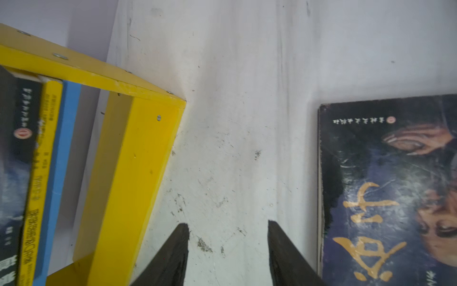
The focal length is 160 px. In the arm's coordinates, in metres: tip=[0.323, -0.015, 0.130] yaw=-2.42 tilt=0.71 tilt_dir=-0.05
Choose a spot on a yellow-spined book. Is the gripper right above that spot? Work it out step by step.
Yellow-spined book: pixel (40, 173)
Where the gripper would land: (274, 183)
Offset right in the image ≈ -0.161 m
Offset up in the image ≈ 0.023 m
Image right, in the arm's axes = (cos(yaw), sin(yaw)) = (cos(-2.42), sin(-2.42)) = (-0.751, -0.661)
Image up, in the arm's axes = (-sin(yaw), cos(yaw)) = (0.661, -0.751)
Move = offset right × image right + offset up × image up = -0.161 × (-0.751, -0.661) + 0.023 × (0.661, -0.751) = (0.136, 0.089) m
New position = tip + move = (0.323, -0.015) + (0.136, 0.089) = (0.459, 0.074) m
Distance to move = √(0.136² + 0.089²) = 0.163 m
Lined up (within 0.02 m)? 0.163 ≥ 0.02, so no
